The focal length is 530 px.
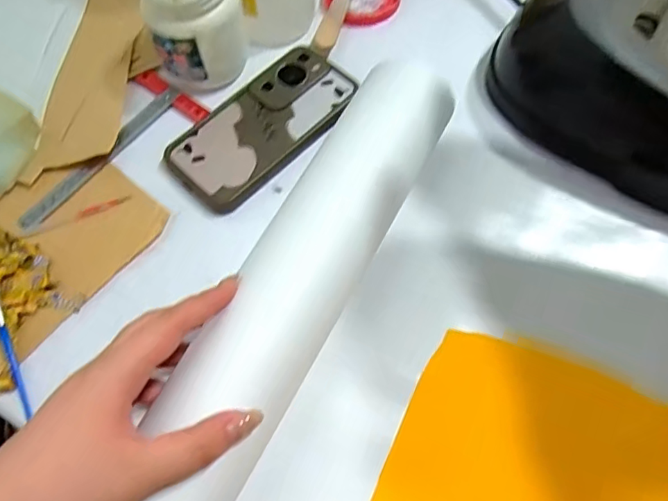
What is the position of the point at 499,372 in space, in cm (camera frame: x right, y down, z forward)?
(10.9, 8.0, 35.8)

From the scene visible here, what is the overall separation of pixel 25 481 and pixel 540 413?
0.961ft

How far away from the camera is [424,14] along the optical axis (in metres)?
0.49

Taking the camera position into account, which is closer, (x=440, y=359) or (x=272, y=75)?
(x=440, y=359)

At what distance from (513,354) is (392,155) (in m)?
0.16

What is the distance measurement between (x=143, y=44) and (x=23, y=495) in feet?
1.31

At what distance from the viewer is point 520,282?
0.39 m

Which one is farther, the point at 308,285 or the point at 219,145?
the point at 219,145

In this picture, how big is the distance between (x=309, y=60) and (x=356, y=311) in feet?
0.74

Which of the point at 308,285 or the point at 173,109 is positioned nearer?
the point at 308,285

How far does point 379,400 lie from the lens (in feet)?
1.16

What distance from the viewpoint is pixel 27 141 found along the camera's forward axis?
42.0 cm

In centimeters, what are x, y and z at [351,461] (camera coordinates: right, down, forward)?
(1.1, 13.4, 34.1)

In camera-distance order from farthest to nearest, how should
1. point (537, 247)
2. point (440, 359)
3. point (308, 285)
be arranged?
1. point (537, 247)
2. point (440, 359)
3. point (308, 285)

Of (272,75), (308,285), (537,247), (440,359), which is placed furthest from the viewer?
(272,75)

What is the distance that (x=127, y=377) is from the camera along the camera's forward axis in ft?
0.88

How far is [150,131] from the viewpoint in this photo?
442 mm

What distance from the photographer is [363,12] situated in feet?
1.61

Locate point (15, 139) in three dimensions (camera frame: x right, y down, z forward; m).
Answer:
(-0.252, -0.088, 0.411)

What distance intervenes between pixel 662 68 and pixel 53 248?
451 millimetres

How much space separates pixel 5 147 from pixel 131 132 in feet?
0.32

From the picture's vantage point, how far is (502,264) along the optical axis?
39.1 cm

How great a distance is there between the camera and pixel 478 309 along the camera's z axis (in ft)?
1.25
